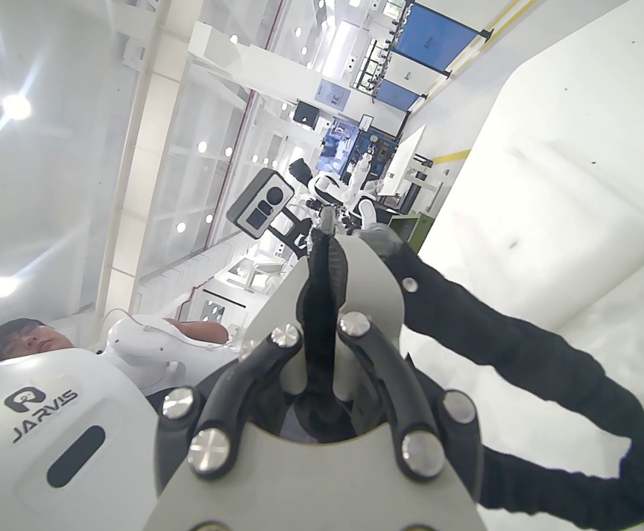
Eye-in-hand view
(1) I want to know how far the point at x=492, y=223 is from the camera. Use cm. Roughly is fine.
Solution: About 42 centimeters.
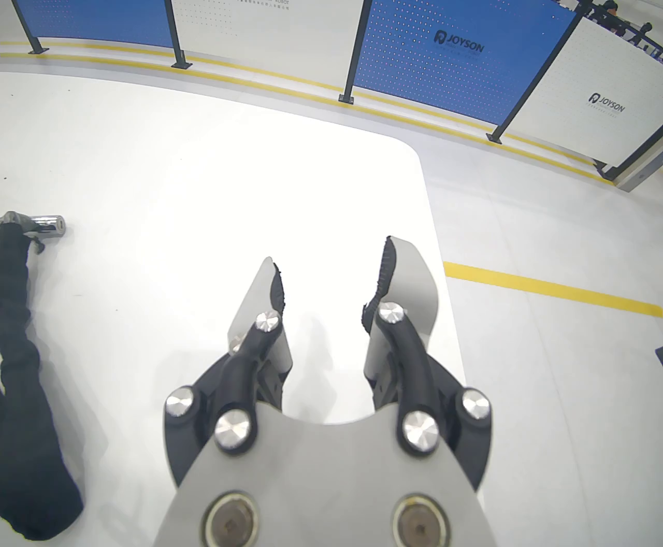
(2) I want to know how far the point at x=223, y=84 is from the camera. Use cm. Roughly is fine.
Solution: About 194 centimeters.
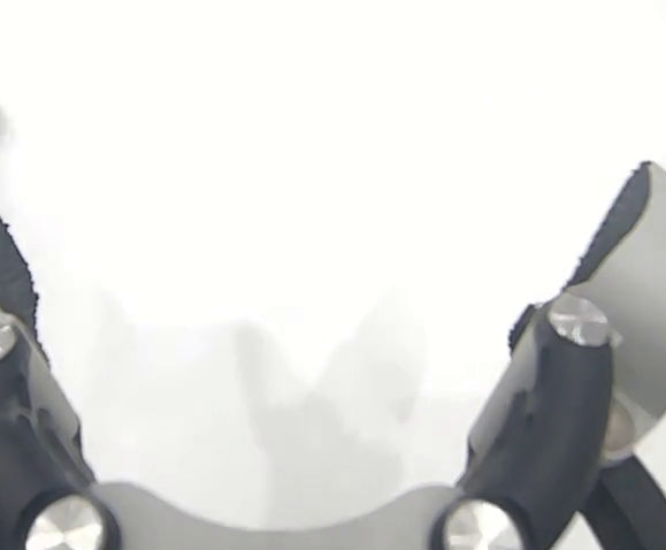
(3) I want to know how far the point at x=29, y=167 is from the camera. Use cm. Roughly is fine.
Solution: About 25 centimeters.
